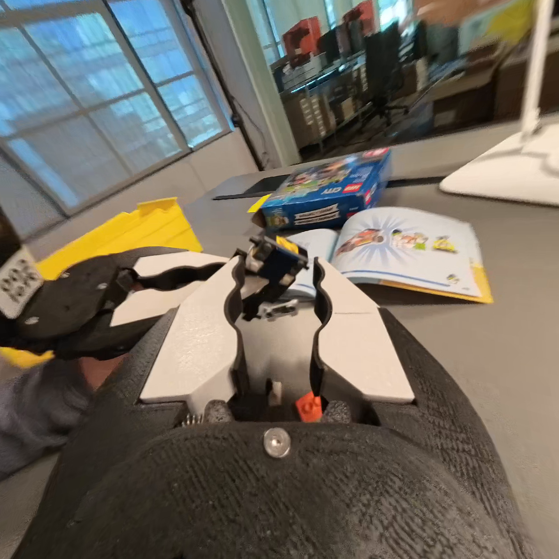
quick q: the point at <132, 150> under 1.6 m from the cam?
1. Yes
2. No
2

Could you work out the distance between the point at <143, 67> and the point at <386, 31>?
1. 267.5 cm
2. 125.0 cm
1

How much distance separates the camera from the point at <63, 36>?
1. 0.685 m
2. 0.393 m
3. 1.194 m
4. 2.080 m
4

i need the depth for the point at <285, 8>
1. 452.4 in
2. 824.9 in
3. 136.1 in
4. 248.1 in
3

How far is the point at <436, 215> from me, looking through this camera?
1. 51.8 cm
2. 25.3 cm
2

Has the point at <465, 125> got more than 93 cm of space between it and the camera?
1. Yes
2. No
1

